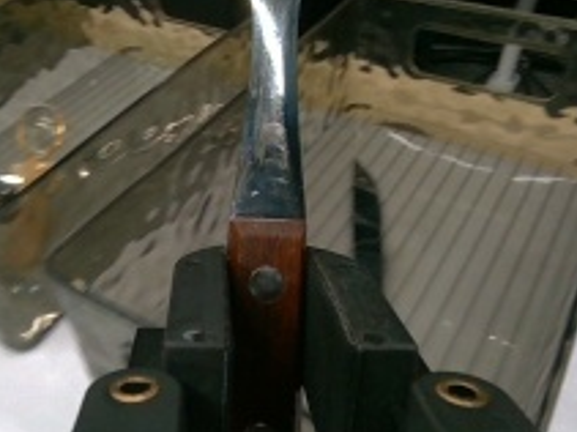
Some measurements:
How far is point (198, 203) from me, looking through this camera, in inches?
10.7 inches
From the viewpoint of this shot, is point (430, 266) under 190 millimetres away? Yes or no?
no
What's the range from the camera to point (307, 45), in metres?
0.327 metres
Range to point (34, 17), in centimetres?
40.0 centimetres
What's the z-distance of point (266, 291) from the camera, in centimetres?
9.1 centimetres
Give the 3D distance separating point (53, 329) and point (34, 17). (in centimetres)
24.4 centimetres
